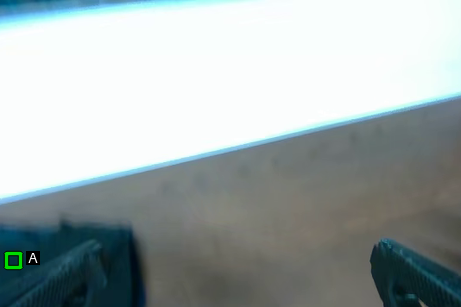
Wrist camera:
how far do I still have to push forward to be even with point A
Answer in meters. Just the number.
0.213
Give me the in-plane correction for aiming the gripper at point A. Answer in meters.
0.317 left, then 0.230 down
